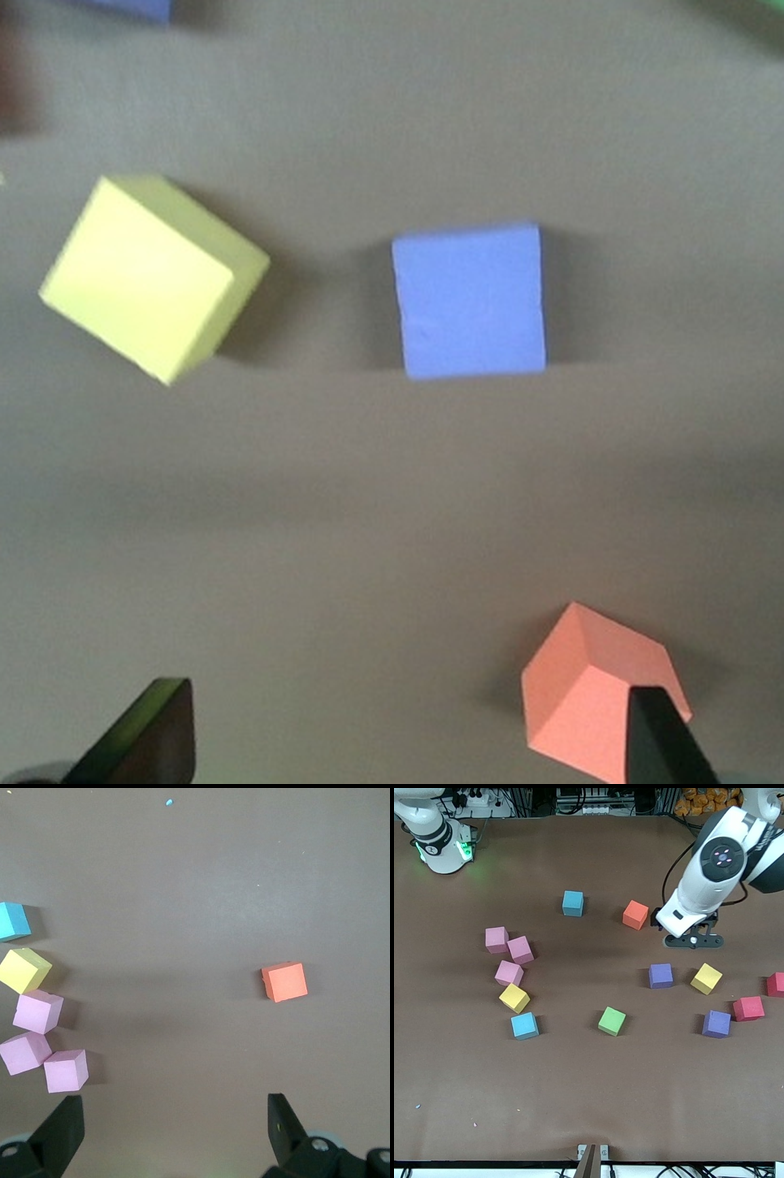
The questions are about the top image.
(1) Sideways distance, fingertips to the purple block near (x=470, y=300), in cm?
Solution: 1.6 centimetres to the right
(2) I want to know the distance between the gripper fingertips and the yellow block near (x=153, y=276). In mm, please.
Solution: 224 millimetres
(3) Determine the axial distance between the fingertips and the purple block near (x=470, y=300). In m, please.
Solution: 0.149 metres
